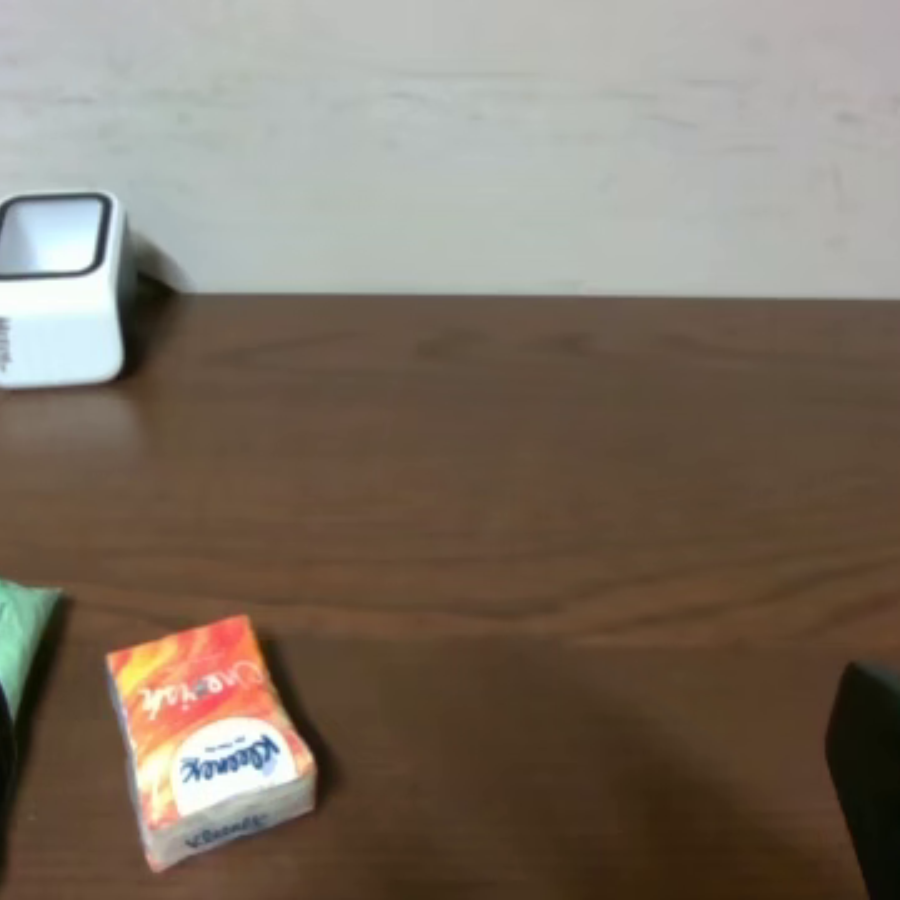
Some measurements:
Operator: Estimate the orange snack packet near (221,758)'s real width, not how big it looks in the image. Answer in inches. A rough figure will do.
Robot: 2 in.
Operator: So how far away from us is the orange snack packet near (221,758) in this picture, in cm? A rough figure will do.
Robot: 24 cm.
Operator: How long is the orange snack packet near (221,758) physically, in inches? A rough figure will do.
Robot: 3 in.
